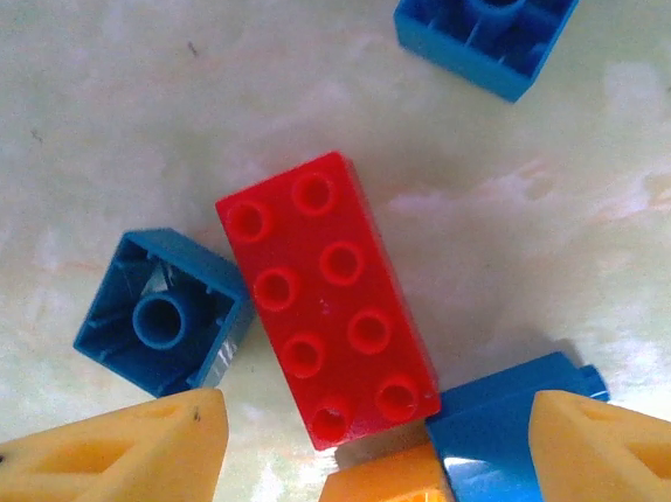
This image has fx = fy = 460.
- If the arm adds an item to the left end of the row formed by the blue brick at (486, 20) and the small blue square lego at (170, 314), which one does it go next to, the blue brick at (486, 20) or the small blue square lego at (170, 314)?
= the small blue square lego
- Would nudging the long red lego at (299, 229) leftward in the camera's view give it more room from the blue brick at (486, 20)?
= yes
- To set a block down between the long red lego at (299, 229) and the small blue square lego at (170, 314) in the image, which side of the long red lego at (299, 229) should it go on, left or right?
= left
